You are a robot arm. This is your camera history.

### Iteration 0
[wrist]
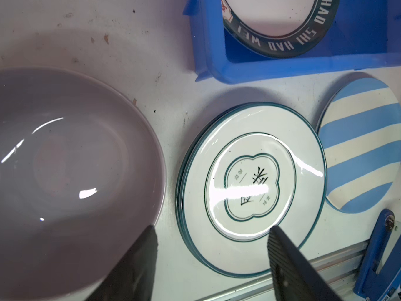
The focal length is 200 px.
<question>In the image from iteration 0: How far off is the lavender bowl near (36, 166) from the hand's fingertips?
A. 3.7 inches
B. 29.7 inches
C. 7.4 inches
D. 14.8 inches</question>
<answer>C.</answer>

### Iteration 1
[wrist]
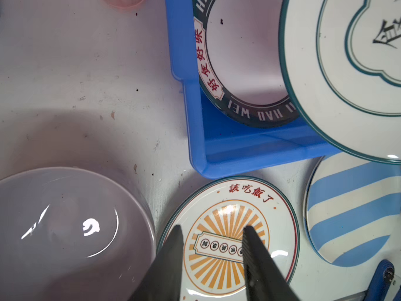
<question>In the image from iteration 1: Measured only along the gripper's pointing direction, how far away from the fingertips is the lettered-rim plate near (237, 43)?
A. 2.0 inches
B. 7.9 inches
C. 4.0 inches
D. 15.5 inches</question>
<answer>B.</answer>
